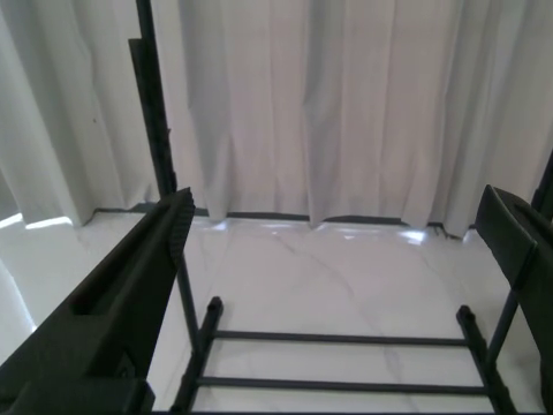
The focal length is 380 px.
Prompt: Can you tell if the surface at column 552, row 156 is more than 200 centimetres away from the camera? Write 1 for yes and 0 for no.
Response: 0

